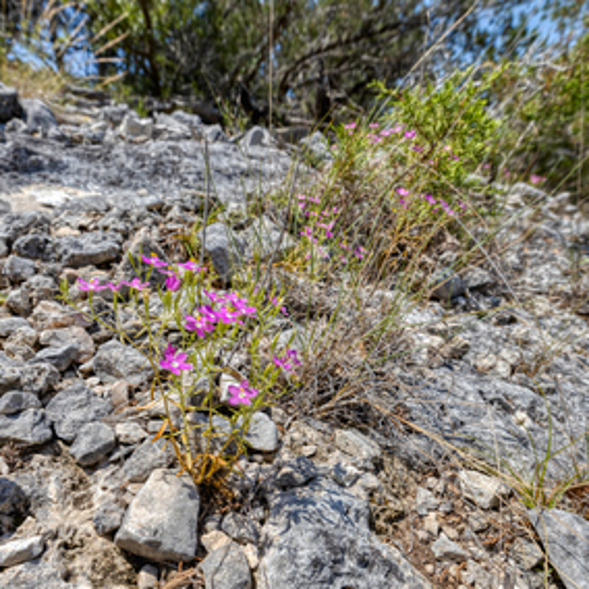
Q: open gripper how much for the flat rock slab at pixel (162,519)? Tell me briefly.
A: The flat rock slab at pixel (162,519) has a width of 7.1 cm.
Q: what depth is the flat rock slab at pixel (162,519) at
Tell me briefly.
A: The range from the camera to the flat rock slab at pixel (162,519) is 41.2 cm.
